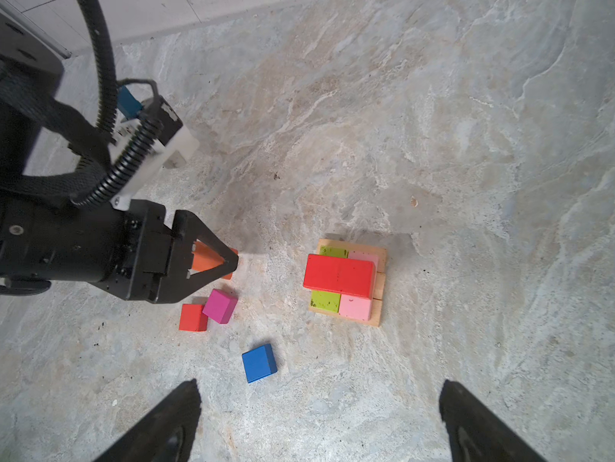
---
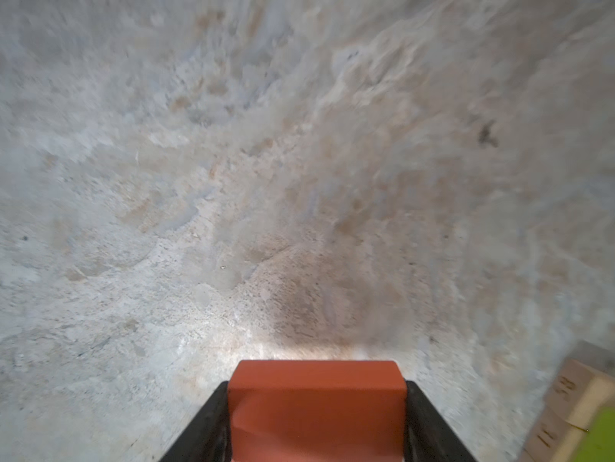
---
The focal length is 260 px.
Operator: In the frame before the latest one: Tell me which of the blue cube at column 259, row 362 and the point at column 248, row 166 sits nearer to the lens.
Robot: The blue cube at column 259, row 362.
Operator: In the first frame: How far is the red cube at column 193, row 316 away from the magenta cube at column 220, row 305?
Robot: About 39 mm.
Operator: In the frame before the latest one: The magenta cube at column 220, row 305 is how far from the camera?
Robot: About 308 mm.
